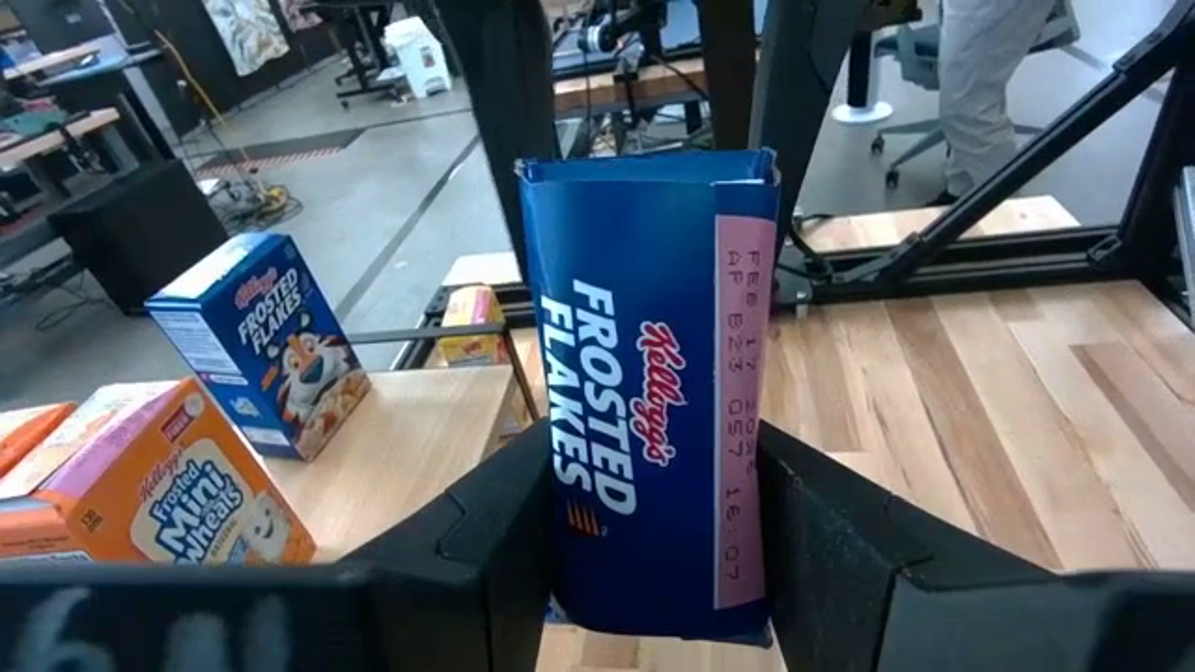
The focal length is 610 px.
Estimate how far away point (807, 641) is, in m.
0.08
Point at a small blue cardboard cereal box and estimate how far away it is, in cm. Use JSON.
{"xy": [243, 314], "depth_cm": 32.5}
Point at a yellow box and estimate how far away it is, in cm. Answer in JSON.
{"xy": [467, 351], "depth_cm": 51.0}
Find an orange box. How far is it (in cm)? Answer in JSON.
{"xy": [142, 486], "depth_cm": 22.0}
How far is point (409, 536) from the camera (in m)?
0.06
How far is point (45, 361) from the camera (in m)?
2.81
